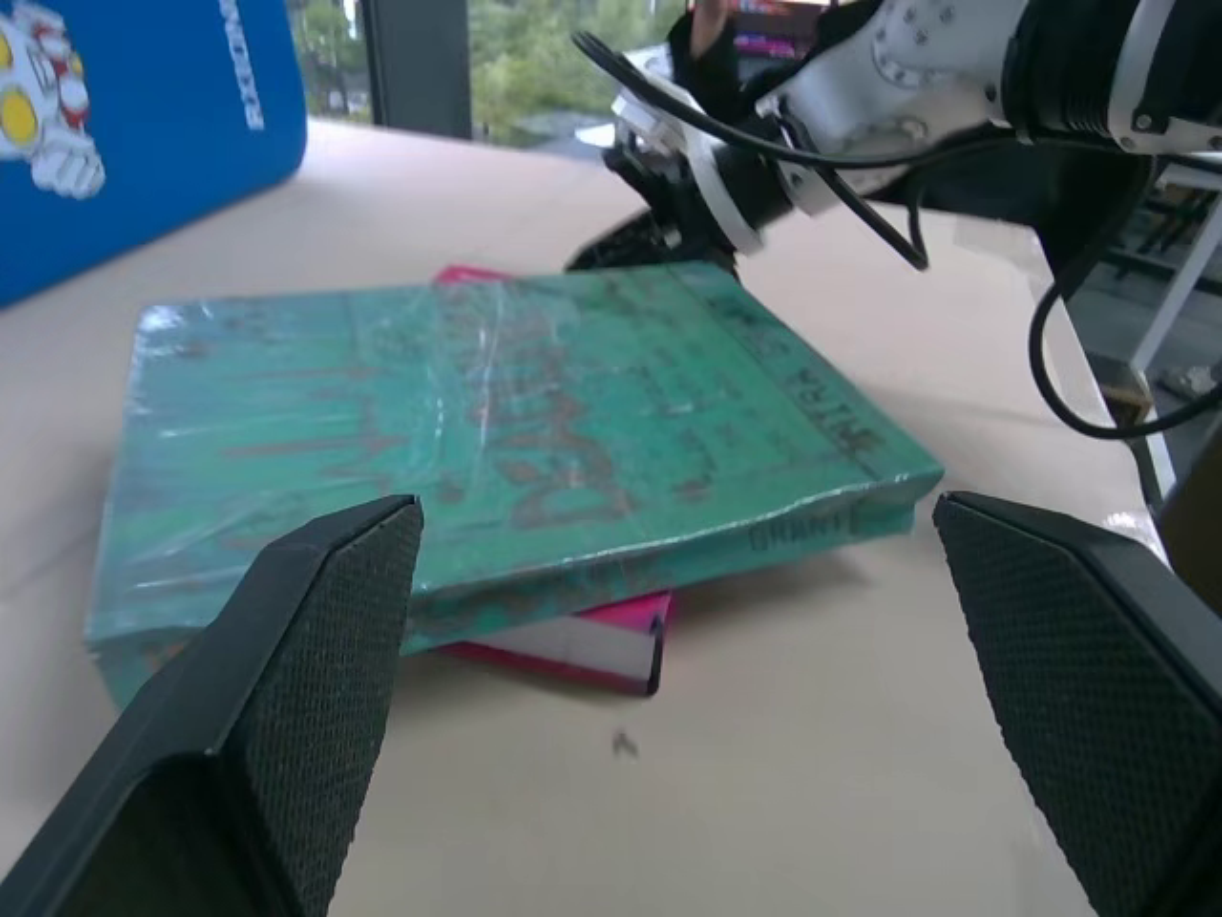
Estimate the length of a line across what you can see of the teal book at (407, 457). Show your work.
True span: about 23.0 cm
Edges: (105, 510), (846, 382)
Apparent span = sqrt((846 - 105)^2 + (510 - 382)^2) = 752 px
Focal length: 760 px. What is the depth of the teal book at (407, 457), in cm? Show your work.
Distance from the camera = focal length * true span / apparent span = 760 * 23.0 / 752 = 23.2 cm
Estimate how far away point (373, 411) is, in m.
0.23
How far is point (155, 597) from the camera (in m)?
0.17
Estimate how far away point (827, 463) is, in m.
0.23
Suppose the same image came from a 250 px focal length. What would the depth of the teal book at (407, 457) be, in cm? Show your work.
Distance from the camera = focal length * true span / apparent span = 250 * 23.0 / 752 = 7.6 cm
